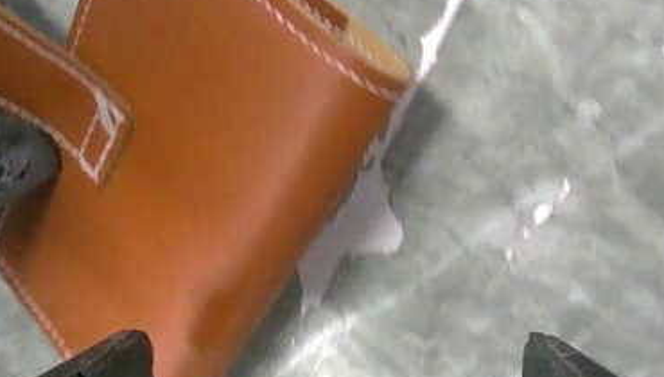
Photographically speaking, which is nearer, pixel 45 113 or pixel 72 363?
pixel 72 363

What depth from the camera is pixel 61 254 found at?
0.599ft

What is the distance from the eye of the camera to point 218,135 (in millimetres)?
152

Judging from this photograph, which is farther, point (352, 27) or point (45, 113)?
point (45, 113)

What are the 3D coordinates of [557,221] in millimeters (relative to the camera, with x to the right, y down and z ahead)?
(45, 7, 154)

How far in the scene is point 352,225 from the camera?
0.566 feet

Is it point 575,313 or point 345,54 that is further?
point 575,313

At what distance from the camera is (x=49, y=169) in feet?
0.58

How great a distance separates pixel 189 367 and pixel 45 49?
75 millimetres

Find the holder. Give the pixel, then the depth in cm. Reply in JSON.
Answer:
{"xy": [182, 135], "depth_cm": 15.7}

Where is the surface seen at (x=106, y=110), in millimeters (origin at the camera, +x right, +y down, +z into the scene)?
(-47, -16, 166)

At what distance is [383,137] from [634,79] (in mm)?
51

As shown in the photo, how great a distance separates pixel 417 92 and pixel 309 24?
0.03 metres

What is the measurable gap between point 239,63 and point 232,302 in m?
0.05

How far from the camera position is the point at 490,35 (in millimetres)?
153

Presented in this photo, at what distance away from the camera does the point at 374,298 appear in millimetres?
174

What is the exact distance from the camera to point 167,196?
0.528 feet

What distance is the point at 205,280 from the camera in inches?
6.25
